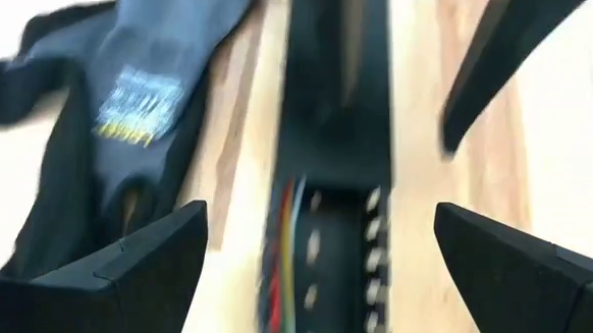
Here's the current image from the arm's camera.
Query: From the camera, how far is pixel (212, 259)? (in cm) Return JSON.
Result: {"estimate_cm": 16.8}
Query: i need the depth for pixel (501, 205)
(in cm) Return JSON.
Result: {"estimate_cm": 18.6}
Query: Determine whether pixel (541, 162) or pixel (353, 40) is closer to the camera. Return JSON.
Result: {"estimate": "pixel (353, 40)"}
